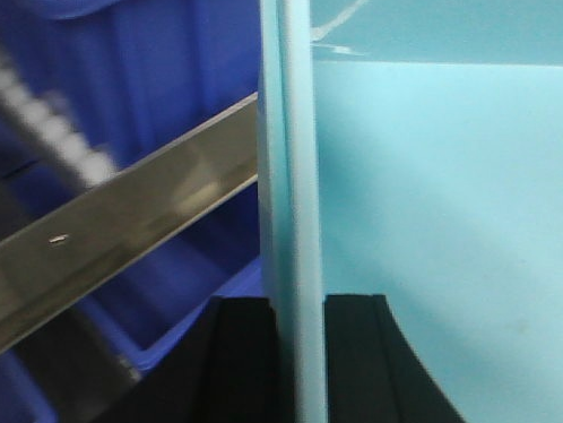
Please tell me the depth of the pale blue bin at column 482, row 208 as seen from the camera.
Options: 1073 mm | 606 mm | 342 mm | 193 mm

193 mm

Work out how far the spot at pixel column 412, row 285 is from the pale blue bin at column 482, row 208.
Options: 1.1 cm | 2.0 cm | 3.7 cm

3.7 cm

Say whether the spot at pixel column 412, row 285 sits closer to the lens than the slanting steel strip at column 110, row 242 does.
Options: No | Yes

Yes

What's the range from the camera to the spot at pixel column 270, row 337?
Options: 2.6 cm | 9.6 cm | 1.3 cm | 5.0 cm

9.6 cm

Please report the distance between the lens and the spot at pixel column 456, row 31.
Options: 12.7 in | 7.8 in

7.8 in

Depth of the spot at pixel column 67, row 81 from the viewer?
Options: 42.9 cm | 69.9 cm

42.9 cm

